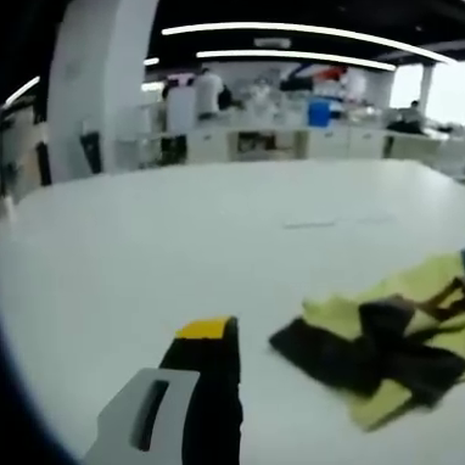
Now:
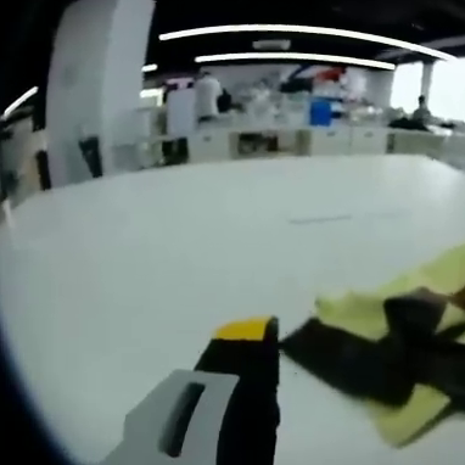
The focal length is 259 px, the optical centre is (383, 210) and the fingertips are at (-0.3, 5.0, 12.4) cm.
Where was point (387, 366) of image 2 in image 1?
[357, 365]
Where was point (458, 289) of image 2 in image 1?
[429, 297]
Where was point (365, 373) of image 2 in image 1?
[341, 367]
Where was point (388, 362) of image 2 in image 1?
[359, 361]
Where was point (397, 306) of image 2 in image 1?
[369, 311]
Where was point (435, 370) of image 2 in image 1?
[403, 369]
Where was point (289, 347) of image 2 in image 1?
[278, 344]
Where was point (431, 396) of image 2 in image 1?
[396, 390]
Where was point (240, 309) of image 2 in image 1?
[220, 308]
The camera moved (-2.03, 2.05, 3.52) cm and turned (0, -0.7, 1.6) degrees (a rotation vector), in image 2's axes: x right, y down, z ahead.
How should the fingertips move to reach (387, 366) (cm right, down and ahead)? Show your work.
Same point in image 1: (357, 365)
Lens distortion: too large to triangulate
Depth ≈ 20.2 cm
Right of the camera ≈ 0.3 cm
Down from the camera ≈ 14.0 cm
Offset = (right, down, depth) − fingertips = (0.3, 14.0, 20.2) − (-0.3, 5.0, 12.4) = (0.6, 9.0, 7.8) cm
Between the fingers? no
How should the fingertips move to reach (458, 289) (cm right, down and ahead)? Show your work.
Same point in image 1: (429, 297)
Lens distortion: too large to triangulate
Depth ≈ 34.8 cm
Right of the camera ≈ 10.7 cm
Down from the camera ≈ 11.3 cm
Offset = (right, down, depth) − fingertips = (10.7, 11.3, 34.8) − (-0.3, 5.0, 12.4) = (11.0, 6.3, 22.4) cm
Between the fingers? no
